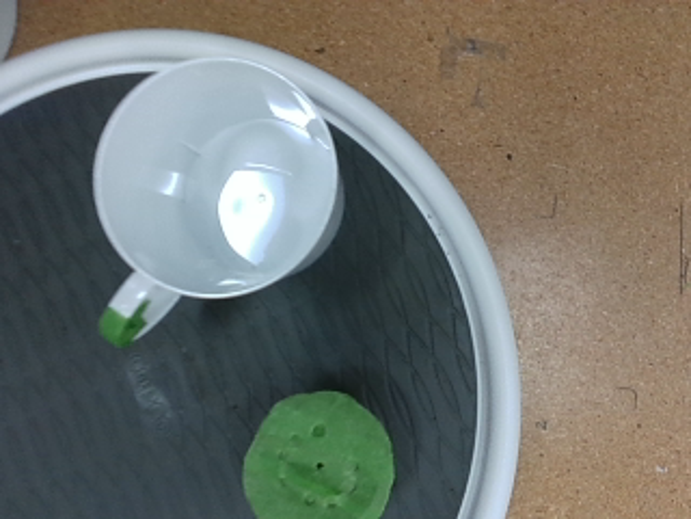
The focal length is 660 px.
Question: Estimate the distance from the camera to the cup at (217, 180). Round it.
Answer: The distance between the lens and the cup at (217, 180) is 11 in.

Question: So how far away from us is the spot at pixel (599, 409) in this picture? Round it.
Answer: The z-distance from the camera to the spot at pixel (599, 409) is 17 in.

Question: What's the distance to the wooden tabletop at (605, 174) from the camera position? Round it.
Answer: The wooden tabletop at (605, 174) appears at a camera distance of 18 in.

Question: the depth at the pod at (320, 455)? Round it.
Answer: From the viewpoint of this photo, the pod at (320, 455) is 9 in away.

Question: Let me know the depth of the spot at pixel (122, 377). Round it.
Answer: In this image, the depth of the spot at pixel (122, 377) is roughly 11 in.

